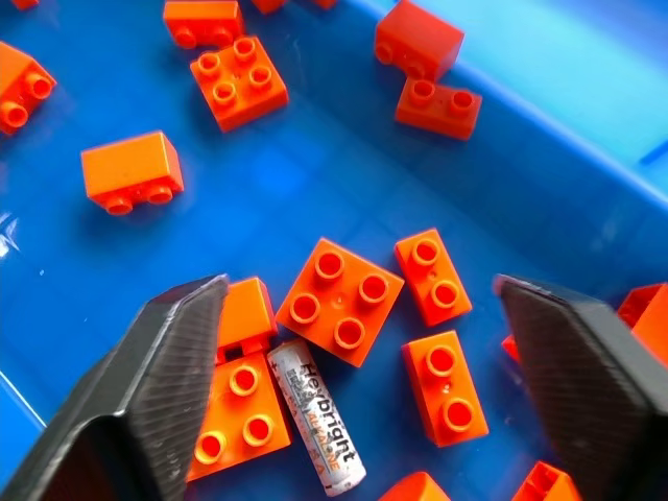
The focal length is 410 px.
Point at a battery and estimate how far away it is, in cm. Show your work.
Location: (317, 430)
Edges: (296, 425), (337, 408)
Apparent size = √((337 - 296)² + (425 - 408)²) = 44 px
Physical size ≈ 1.3 cm
Distance from the camera = focal length × physical size / apparent size = 410 × 1.3 / 44 = 12.1 cm
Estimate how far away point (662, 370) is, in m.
0.06
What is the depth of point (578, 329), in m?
0.07
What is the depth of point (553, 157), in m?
0.16
